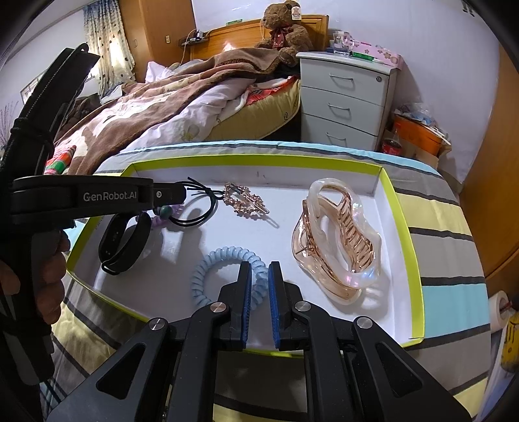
Q1. Not the length, the width: how wide is the gold rhinestone clip?
A1. 0.022 metres

Q2. Which would the camera see as farther away: the bed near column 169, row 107 or the gold rhinestone clip?
A2. the bed

